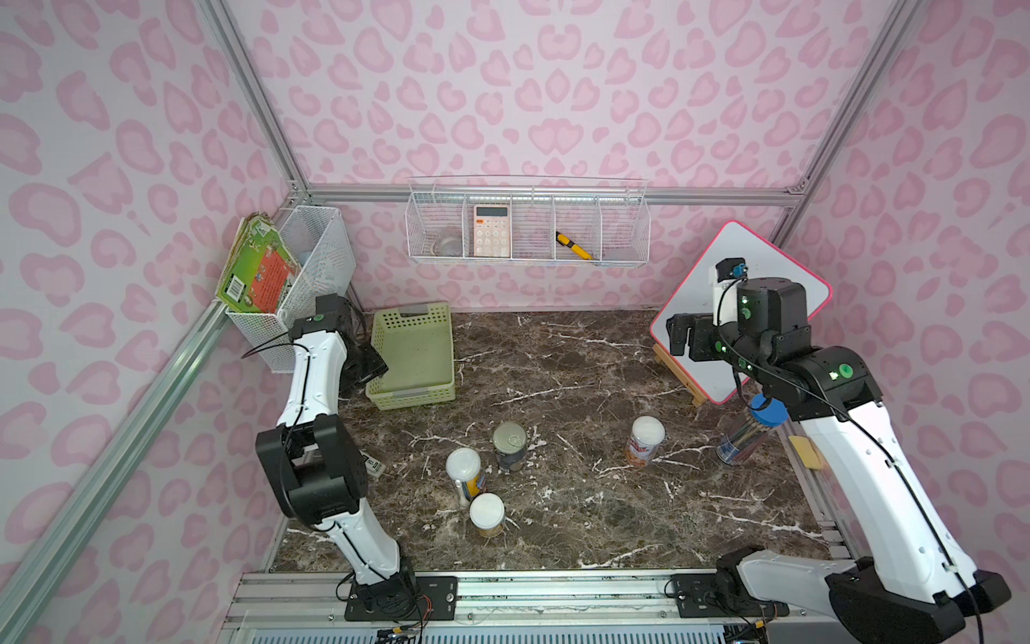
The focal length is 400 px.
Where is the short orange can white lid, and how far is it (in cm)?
(487, 509), 78.7 cm
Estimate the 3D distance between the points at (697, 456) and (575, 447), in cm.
28.1
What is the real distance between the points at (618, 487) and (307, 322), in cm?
69.8
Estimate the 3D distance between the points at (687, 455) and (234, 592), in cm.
96.4
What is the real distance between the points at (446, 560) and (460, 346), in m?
0.549
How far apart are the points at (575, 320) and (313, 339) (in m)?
0.766
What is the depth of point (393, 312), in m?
1.138
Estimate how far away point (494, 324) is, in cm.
120.4
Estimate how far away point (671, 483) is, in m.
0.889
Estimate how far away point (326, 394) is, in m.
0.524
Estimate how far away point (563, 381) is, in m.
1.066
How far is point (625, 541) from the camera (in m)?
0.817
